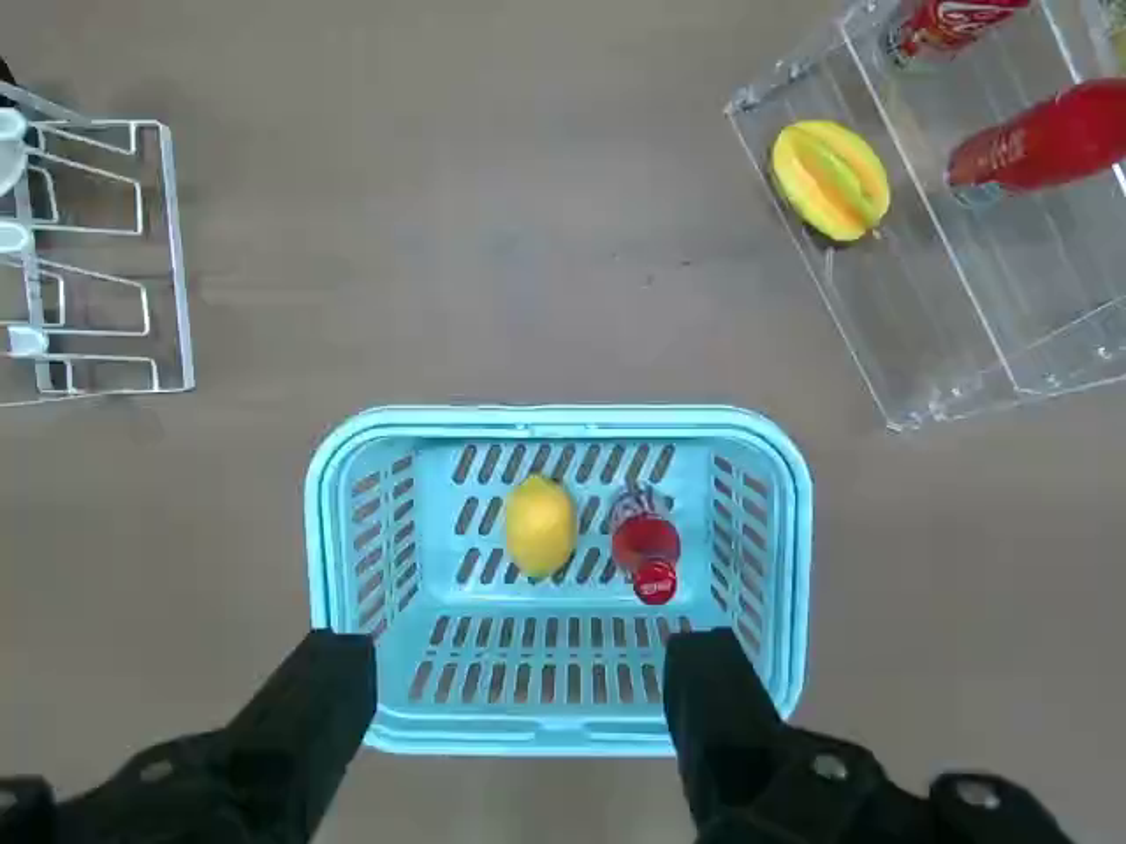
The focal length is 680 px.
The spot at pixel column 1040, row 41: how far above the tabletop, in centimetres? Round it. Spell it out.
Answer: Four centimetres.
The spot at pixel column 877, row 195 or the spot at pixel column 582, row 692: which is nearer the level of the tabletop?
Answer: The spot at pixel column 877, row 195.
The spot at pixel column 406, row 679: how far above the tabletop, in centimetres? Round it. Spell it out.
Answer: Twelve centimetres.
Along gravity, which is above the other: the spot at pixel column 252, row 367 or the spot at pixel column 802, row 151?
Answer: The spot at pixel column 802, row 151.
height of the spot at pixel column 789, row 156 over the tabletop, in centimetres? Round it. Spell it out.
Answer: Five centimetres.
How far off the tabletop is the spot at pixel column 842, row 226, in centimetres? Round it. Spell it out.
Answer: Five centimetres.
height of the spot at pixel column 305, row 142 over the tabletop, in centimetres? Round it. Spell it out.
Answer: Zero centimetres.
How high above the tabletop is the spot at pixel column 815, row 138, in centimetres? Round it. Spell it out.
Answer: Six centimetres.
